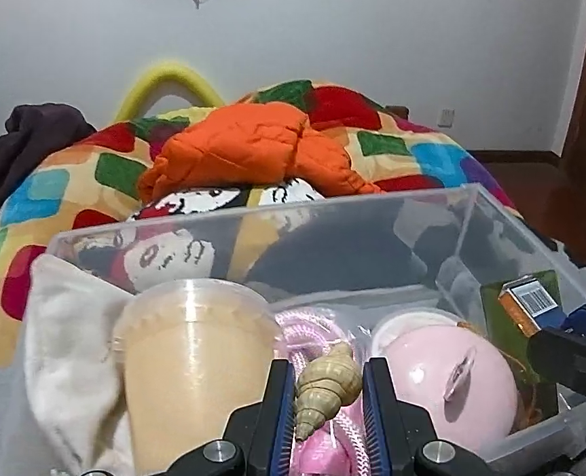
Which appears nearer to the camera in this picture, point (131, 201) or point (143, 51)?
point (131, 201)

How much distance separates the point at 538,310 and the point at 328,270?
0.440 feet

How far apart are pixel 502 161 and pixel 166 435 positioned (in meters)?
2.427

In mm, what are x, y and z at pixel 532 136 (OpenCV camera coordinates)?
(1393, -625, 2127)

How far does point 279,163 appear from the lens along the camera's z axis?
42.0cm

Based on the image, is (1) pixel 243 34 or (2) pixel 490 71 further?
(2) pixel 490 71

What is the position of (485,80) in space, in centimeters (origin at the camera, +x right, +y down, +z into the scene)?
(96.0, -82.3, 186.0)

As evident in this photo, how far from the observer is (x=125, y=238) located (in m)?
0.205

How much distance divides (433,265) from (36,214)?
2.055 ft

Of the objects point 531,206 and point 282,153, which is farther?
point 531,206

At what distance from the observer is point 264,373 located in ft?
0.452

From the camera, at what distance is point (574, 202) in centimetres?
180.0

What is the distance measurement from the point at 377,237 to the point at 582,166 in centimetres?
234.1

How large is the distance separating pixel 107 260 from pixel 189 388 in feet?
0.378

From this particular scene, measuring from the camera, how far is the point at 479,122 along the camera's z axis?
2004 millimetres

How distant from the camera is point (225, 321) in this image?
135 millimetres

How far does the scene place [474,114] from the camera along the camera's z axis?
1970mm

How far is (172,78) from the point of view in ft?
5.028

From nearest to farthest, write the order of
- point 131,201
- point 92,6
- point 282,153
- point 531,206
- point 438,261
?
point 438,261 → point 282,153 → point 131,201 → point 92,6 → point 531,206

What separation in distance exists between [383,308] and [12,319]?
0.446m

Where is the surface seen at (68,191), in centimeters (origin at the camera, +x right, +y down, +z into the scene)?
(-39.6, -8.7, 65.5)

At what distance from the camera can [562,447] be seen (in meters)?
0.150

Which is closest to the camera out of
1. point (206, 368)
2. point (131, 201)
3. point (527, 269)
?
point (206, 368)
